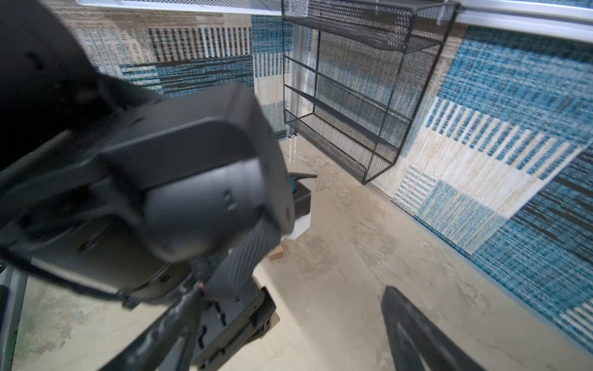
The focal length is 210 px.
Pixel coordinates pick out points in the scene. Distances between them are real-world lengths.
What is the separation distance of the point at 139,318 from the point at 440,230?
24.58 inches

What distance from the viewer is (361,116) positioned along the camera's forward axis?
0.578 m

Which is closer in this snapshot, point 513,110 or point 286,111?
point 513,110

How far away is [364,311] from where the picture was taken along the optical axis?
357mm

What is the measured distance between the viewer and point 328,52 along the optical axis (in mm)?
591

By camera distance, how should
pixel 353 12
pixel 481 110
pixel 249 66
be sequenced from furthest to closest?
pixel 249 66 > pixel 353 12 > pixel 481 110

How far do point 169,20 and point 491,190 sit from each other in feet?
2.428

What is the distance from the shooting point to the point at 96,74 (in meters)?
0.104

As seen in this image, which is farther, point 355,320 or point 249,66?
point 249,66

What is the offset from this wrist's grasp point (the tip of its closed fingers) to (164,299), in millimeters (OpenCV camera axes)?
(-80, 19, 37)

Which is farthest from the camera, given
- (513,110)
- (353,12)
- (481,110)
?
(353,12)

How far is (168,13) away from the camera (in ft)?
1.486

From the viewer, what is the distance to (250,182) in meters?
0.076

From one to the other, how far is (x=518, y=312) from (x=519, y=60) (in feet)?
1.306

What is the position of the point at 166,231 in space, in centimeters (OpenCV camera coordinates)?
(-5.0, 1.8, 8.3)

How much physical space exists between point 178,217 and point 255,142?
0.041 meters

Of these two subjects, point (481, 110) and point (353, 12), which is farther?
point (353, 12)

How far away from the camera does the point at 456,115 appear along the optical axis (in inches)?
15.94

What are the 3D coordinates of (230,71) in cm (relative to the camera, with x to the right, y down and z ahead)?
(-17.7, -29.2, 59.0)

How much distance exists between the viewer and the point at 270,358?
303 millimetres

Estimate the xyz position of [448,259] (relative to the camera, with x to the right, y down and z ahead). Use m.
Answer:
(0.327, 0.151, 0.439)

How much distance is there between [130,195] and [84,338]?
1.296 feet

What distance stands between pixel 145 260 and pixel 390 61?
0.548 m

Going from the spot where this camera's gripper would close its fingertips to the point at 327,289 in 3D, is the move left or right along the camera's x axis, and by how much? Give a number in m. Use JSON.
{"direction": "right", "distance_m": 0.064}

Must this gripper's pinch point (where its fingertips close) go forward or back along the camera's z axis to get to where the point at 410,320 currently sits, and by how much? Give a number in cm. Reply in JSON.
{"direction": "back", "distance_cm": 2.0}

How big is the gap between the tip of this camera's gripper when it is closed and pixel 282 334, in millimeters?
288

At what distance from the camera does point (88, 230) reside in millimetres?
86
